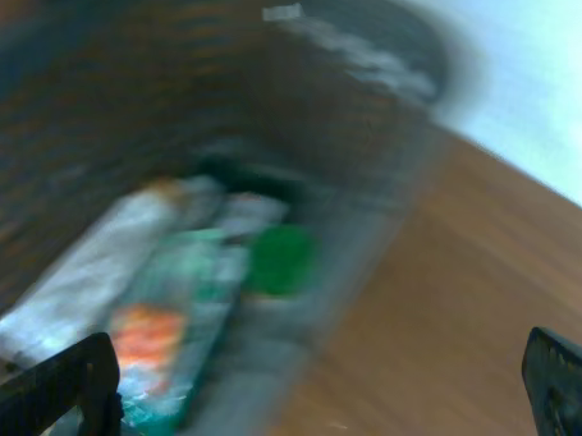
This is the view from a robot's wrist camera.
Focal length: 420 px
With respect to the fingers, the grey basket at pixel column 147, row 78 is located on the left.
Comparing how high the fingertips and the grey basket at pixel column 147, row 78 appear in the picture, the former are lower.
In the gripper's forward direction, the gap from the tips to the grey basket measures 14.1 inches.
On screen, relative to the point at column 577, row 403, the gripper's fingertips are higher.
